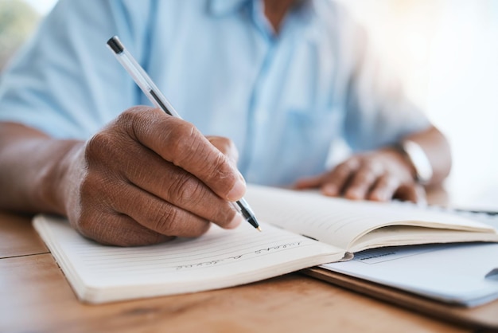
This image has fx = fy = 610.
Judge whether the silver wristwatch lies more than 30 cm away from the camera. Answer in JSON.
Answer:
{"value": true}
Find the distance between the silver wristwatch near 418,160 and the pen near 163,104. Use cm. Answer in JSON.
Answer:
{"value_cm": 41.9}
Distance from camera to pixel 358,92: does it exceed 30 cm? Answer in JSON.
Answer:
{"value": true}
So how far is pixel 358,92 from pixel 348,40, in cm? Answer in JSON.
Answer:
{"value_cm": 7.1}
